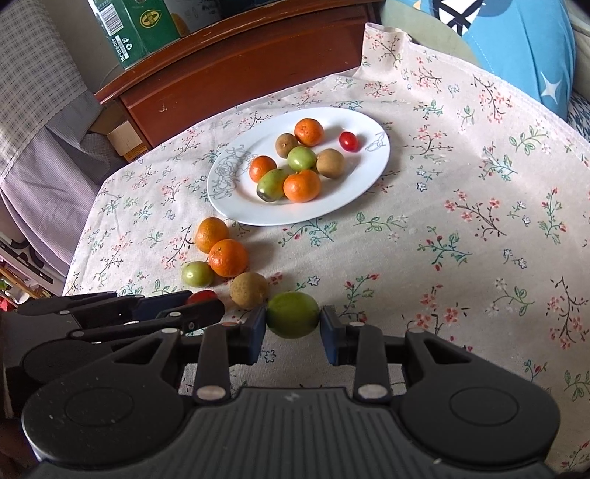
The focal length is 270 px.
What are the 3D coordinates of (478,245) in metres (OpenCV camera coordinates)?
(0.146, -0.002, 0.179)

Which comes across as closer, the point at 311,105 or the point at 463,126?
the point at 463,126

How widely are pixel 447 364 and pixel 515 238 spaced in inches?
7.13

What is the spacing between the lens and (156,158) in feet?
1.382

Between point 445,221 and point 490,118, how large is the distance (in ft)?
0.409

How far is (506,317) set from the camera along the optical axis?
0.141 meters

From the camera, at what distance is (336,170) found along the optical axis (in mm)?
248

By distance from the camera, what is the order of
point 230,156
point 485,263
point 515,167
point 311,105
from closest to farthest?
point 485,263 → point 515,167 → point 230,156 → point 311,105

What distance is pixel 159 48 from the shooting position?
0.972 ft

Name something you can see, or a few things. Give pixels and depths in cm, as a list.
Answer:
- plate [336, 191]: 24.1 cm

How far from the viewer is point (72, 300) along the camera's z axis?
0.155 metres

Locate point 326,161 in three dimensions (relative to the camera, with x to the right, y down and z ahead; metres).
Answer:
(0.033, -0.082, 0.248)

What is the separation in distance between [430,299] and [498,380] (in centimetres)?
12.5

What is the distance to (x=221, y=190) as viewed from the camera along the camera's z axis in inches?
11.31

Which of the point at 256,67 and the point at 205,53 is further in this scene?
the point at 256,67

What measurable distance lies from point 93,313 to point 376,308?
0.640 ft

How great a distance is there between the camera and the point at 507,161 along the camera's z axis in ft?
0.654

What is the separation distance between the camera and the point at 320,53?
14.21 inches
